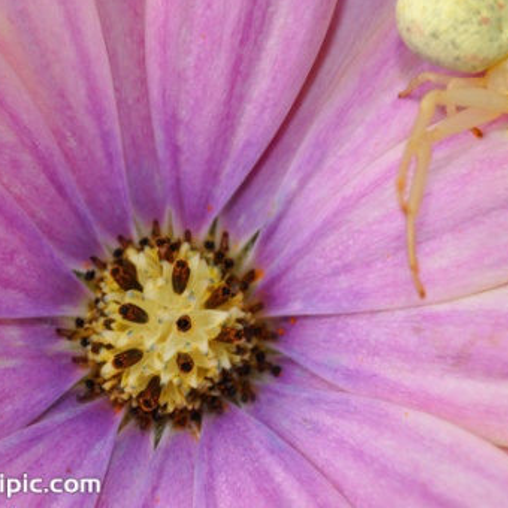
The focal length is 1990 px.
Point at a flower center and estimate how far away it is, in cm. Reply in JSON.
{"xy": [172, 327], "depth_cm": 11.6}
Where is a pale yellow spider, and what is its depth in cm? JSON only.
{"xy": [496, 53], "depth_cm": 10.3}
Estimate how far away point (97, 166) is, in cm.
11.3
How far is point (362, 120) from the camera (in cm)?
10.9
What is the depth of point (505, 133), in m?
0.10
